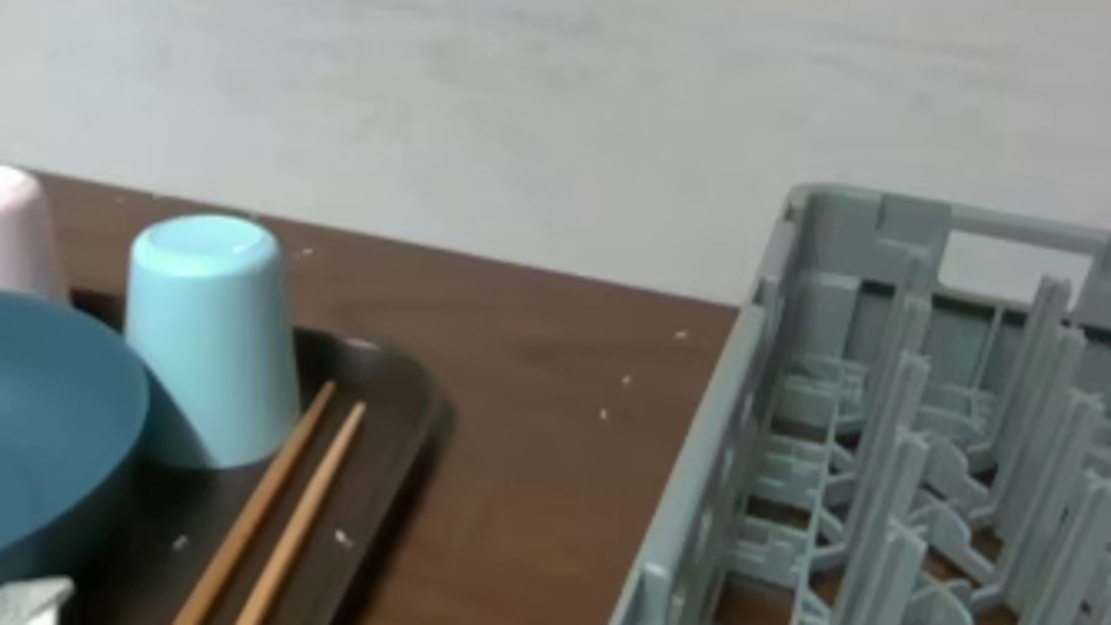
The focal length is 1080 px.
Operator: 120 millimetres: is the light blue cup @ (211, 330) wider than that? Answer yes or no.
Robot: No
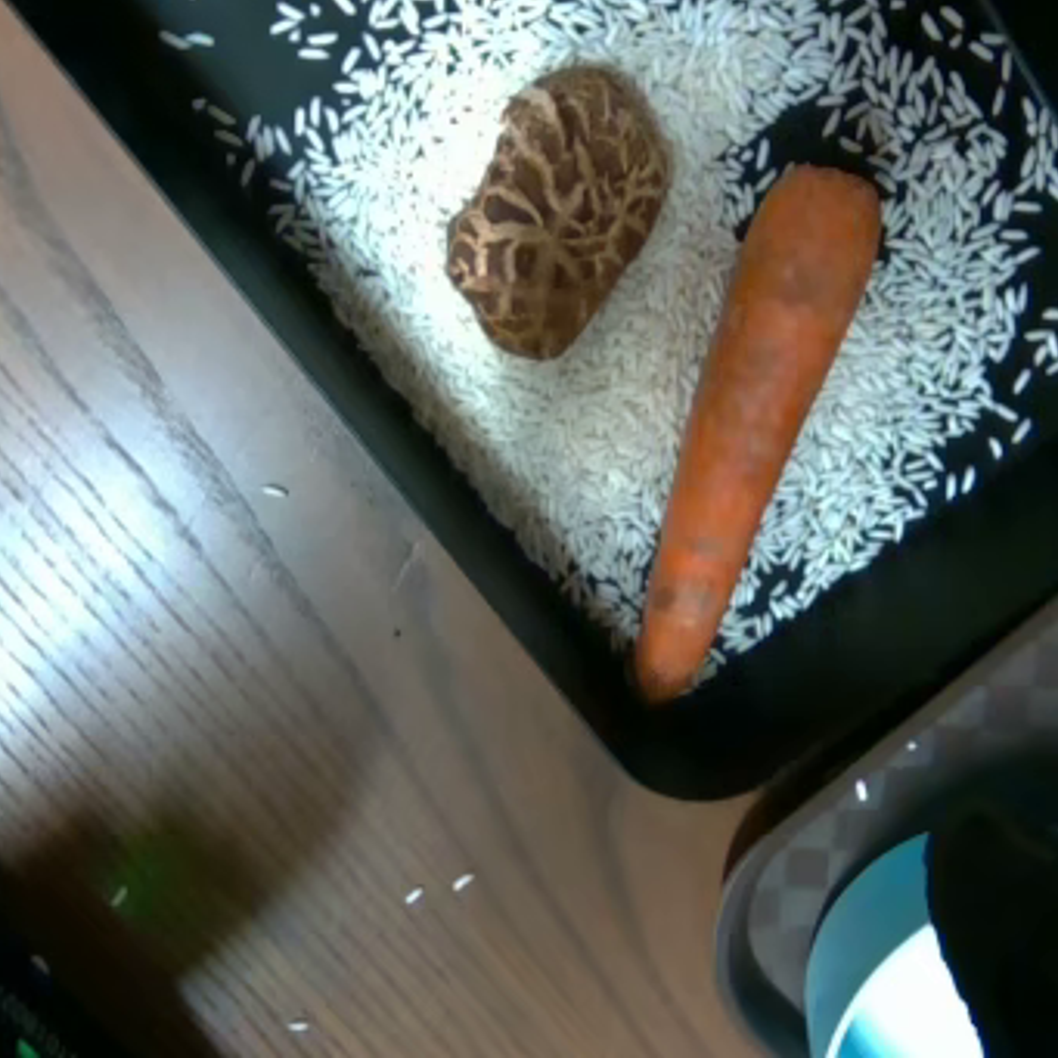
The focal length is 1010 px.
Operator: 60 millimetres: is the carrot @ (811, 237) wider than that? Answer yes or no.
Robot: No
